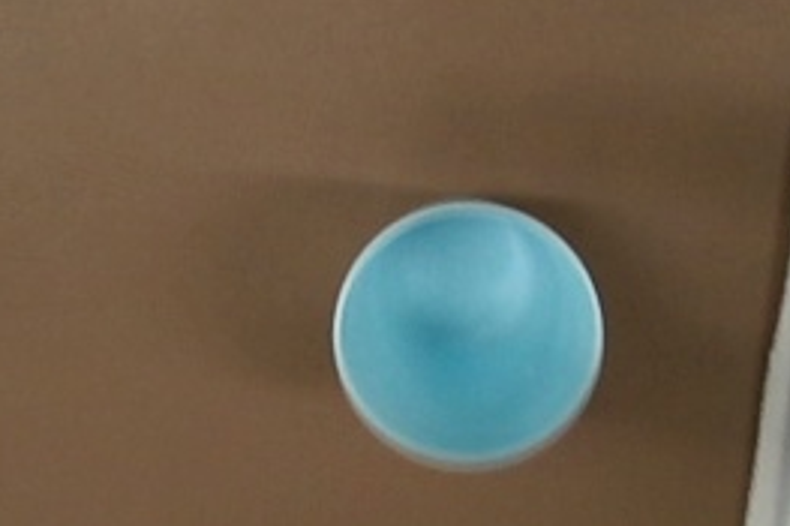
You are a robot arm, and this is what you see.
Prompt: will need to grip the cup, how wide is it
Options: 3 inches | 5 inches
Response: 3 inches

